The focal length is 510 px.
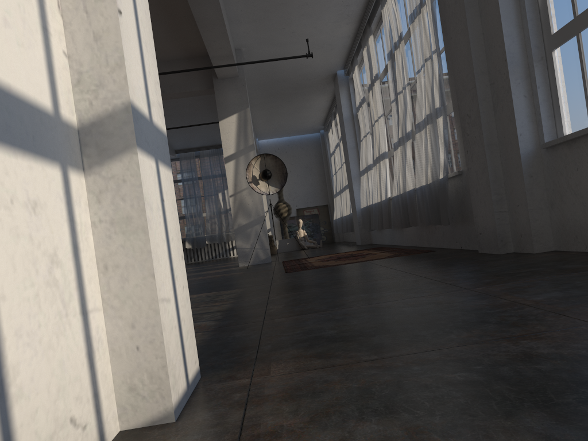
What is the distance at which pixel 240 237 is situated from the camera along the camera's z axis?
9320 mm

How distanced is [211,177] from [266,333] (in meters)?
16.2

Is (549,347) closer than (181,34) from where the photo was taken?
Yes

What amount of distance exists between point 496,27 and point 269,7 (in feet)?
15.0

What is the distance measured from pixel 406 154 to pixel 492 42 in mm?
2752

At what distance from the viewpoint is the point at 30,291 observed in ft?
2.98

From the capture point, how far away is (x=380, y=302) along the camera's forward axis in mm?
2708

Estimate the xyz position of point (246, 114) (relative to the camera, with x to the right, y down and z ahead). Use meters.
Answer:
(-1.27, -2.15, 9.35)

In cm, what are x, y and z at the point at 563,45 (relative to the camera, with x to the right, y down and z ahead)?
(187, -141, 384)

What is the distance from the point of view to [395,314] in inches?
90.2

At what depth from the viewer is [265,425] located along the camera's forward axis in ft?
3.76

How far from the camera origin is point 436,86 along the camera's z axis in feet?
18.6

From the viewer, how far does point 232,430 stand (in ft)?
3.74

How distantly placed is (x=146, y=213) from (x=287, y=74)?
1055 cm

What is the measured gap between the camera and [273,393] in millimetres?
1377

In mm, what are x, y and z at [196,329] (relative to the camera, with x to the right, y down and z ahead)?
(-630, 515, 2682)

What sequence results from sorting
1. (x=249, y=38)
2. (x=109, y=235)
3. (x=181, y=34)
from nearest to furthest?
(x=109, y=235) → (x=181, y=34) → (x=249, y=38)

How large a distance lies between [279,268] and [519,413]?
6.12 meters

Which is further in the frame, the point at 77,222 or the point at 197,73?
the point at 197,73

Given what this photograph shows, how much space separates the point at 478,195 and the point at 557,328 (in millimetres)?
3298

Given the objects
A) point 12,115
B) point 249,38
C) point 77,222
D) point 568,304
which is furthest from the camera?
point 249,38

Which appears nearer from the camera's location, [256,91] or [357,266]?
[357,266]

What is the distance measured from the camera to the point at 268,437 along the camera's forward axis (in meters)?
1.07
